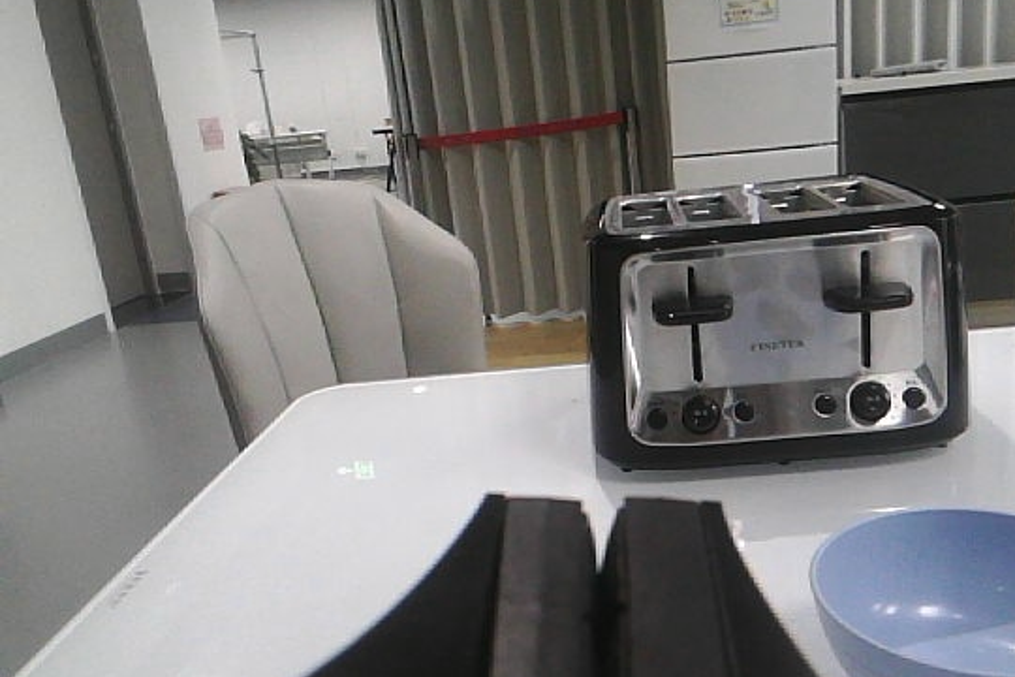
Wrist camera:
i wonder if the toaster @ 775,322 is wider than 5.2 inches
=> Yes.
